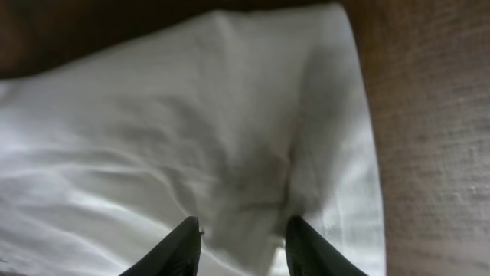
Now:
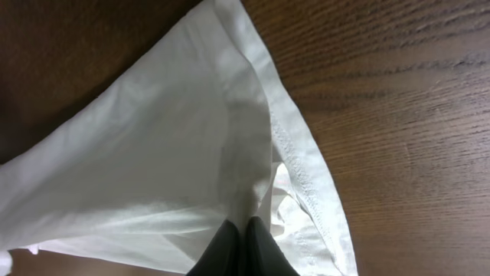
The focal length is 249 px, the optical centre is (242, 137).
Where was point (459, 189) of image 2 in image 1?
out of view
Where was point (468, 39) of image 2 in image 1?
out of view
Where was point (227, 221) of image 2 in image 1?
on the gripper
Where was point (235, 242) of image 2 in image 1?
on the gripper
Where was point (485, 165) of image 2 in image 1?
out of view
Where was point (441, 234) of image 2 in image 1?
out of view
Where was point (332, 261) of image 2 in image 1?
out of view
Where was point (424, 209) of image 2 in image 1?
out of view
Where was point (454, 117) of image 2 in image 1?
out of view
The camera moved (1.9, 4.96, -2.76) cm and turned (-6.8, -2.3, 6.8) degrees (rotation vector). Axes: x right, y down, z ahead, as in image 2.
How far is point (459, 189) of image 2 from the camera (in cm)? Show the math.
In image 1: out of view, so can't triangulate
Depth ≈ 12.6 cm
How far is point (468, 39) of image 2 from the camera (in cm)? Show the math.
In image 1: out of view, so can't triangulate
Depth ≈ 9.1 cm
